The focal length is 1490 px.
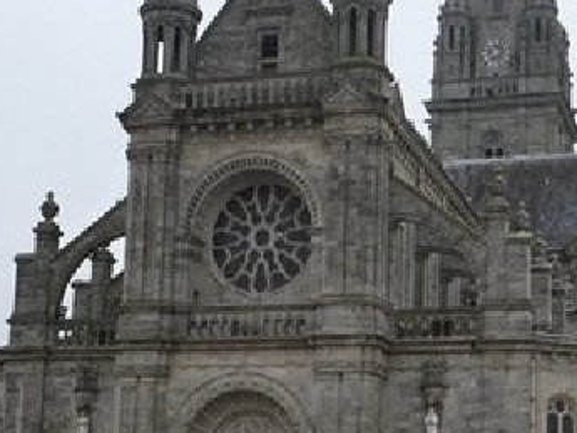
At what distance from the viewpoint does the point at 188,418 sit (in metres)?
49.7

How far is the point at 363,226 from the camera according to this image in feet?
160

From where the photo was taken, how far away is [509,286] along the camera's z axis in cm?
4825

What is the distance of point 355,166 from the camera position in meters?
49.4

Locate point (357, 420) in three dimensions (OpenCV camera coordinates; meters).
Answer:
(2.16, 6.47, 47.16)

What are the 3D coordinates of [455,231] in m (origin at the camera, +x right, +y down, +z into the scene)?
(5.54, 0.49, 49.30)

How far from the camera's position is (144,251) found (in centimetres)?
5153

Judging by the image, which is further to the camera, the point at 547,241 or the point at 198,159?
the point at 547,241

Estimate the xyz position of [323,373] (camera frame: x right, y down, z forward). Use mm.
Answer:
(1124, 5060, 47989)

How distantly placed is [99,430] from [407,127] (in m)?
15.1

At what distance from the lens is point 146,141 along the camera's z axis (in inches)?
2076

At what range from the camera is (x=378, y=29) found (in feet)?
167

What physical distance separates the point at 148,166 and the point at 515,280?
13.5m

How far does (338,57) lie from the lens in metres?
50.6

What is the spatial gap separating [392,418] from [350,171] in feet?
27.1

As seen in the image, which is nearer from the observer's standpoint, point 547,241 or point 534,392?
point 534,392

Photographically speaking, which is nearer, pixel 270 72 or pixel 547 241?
pixel 270 72

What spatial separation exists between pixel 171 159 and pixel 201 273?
13.4 ft

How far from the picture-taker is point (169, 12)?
5328cm

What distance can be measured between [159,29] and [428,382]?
15.9 m

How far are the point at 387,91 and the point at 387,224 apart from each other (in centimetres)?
472
